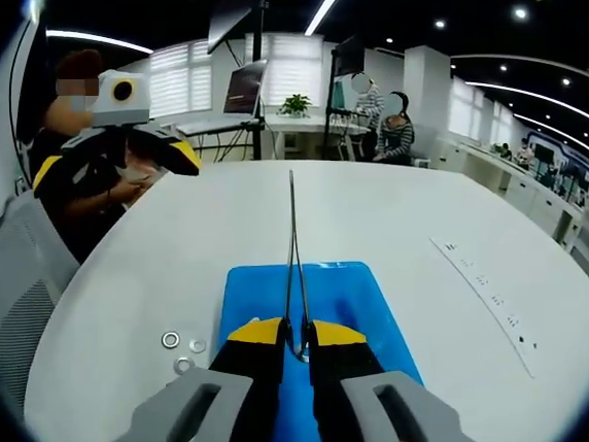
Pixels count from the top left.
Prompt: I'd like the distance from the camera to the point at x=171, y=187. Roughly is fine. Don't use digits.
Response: forty-six centimetres

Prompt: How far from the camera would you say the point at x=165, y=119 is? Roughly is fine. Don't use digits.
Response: three hundred fifty-one centimetres

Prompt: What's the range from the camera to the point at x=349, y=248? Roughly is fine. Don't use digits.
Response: twenty-nine centimetres

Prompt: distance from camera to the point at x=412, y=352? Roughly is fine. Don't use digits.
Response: fifteen centimetres

